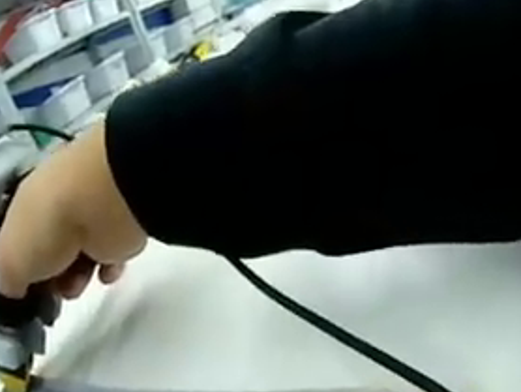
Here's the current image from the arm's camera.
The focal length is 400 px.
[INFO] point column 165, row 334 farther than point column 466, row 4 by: 135 mm
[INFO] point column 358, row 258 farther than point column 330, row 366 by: 46 mm
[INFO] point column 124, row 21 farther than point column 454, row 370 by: 3015 mm
